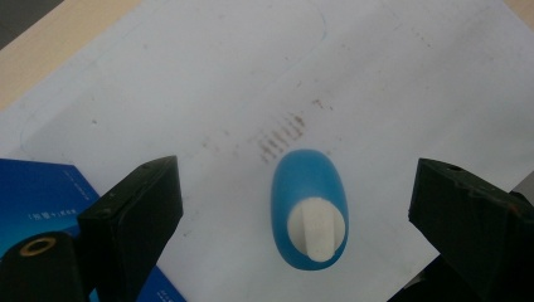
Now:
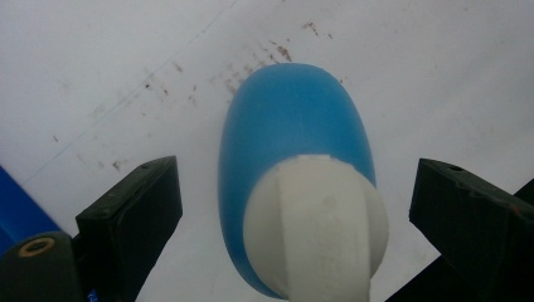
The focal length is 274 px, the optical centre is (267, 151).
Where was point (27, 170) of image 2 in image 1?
hidden
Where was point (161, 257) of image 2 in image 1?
[212, 269]
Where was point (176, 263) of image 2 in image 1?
[223, 274]
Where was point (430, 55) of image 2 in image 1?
[403, 120]
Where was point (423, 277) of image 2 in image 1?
[411, 287]
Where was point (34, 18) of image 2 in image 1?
[132, 101]
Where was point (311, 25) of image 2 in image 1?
[318, 101]
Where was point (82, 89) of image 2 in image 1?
[160, 148]
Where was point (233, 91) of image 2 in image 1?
[264, 148]
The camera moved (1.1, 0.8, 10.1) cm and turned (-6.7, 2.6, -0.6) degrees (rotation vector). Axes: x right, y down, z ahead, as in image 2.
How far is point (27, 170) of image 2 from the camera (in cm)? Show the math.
Match in image 1: hidden, so can't triangulate
Estimated depth ≈ 24.1 cm
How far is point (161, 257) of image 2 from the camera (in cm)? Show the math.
Match in image 1: (212, 269)
Lens distortion: small
Without the rotation = (212, 269) rotated by (6.7, -2.6, 0.6) degrees = (200, 233)
Parallax in x = 200 - 161 = 39 px
Pixels from centre = 200 - 267 = -67 px
Depth = (focal length · move right - pixels from centre · move ahead) / parallax = (274 · 1.1 - (-67) · 10.1) / 39 = (301.4 - (-676.7)) / 39 = 978.1 / 39 = 25.1 cm
